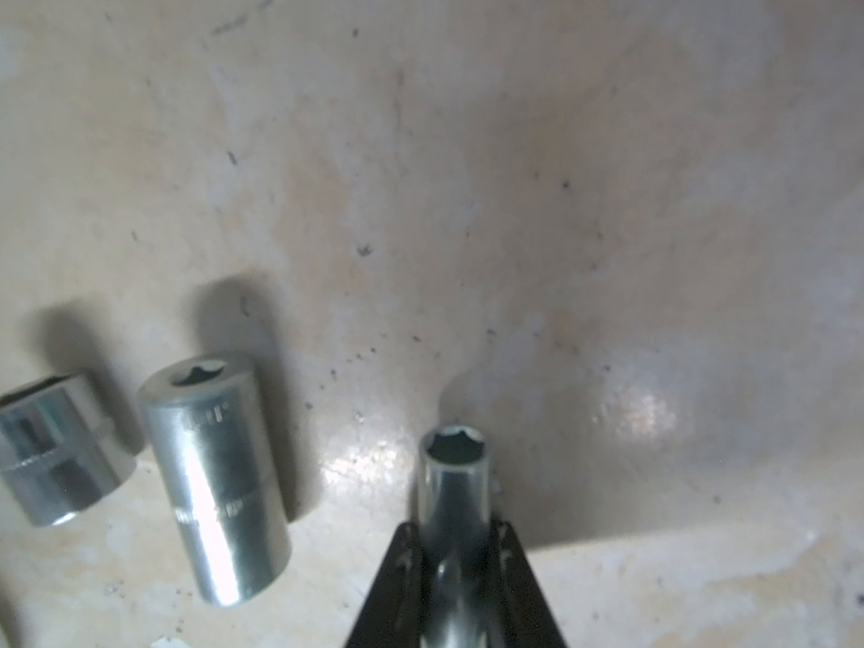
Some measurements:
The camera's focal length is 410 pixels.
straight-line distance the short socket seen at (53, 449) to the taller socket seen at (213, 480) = 36 millimeters
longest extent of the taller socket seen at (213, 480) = 49 millimeters
